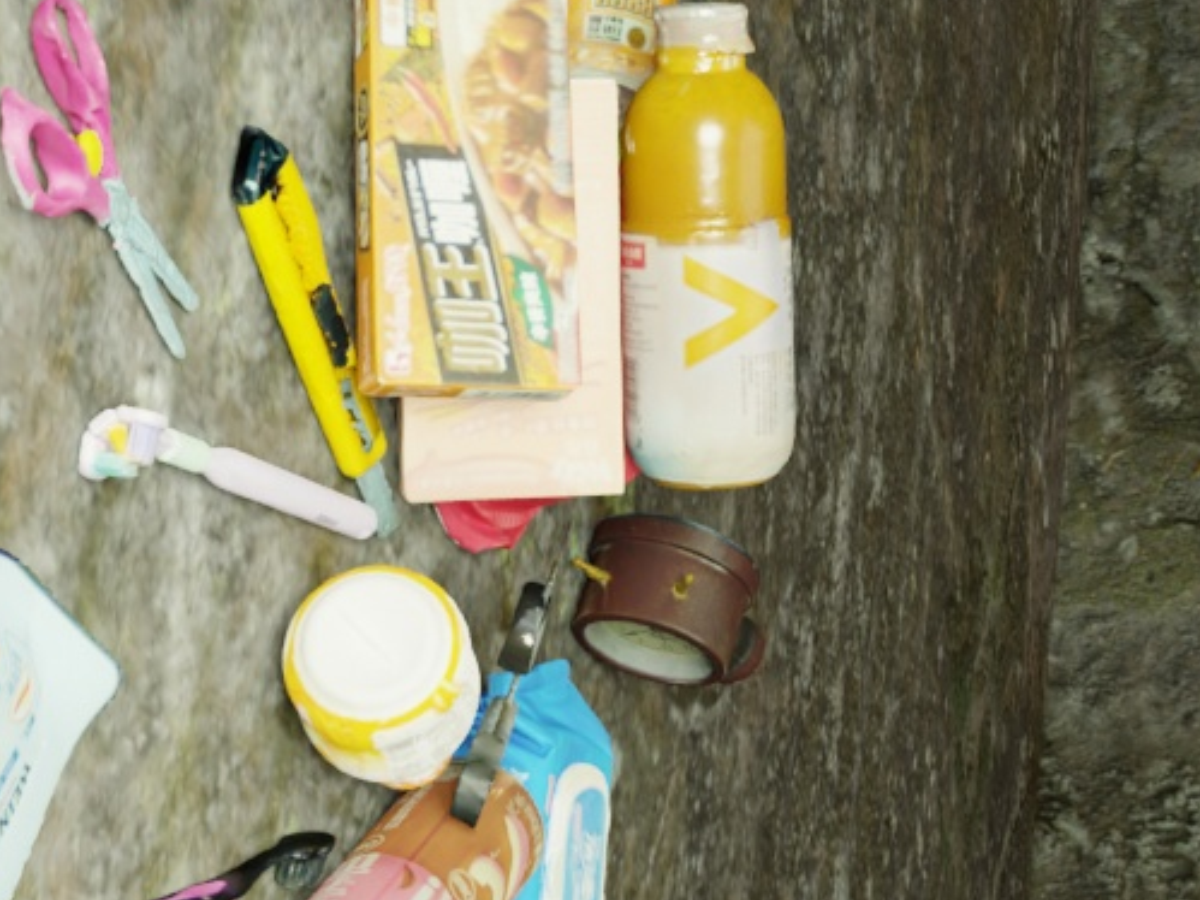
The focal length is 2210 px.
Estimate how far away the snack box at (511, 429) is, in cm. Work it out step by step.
Endpoints: (573, 79), (581, 497)
Physical size ≈ 15.7 cm
Apparent size = √((581 - 573)² + (497 - 79)²) = 418 px
Distance = focal length × physical size / apparent size = 2210 × 15.7 / 418 = 83.0 cm
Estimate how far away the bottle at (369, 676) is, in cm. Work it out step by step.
Endpoints: (383, 563), (385, 787)
Physical size ≈ 7.8 cm
Apparent size = √((385 - 383)² + (787 - 563)²) = 224 px
Distance = focal length × physical size / apparent size = 2210 × 7.8 / 224 = 77.0 cm
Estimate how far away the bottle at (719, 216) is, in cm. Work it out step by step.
Endpoints: (700, 4), (713, 490)
Physical size ≈ 19.2 cm
Apparent size = √((713 - 700)² + (490 - 4)²) = 486 px
Distance = focal length × physical size / apparent size = 2210 × 19.2 / 486 = 87.3 cm
